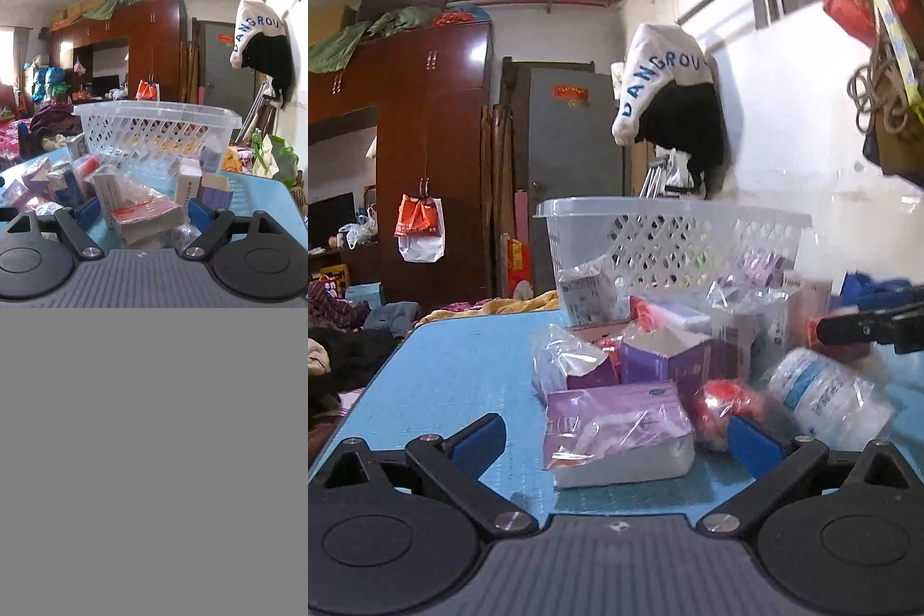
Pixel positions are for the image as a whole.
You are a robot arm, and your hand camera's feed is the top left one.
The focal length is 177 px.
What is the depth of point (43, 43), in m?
2.836
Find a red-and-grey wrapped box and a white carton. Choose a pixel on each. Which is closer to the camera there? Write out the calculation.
Red-and-grey wrapped box: pixel (149, 217), depth ~ 12.2 cm
White carton: pixel (188, 185), depth ~ 18.2 cm
Compare the depths: 12.2 < 18.2
Closer: red-and-grey wrapped box
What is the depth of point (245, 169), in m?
0.872
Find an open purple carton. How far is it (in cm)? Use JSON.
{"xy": [216, 192], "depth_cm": 18.3}
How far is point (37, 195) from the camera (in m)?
0.200
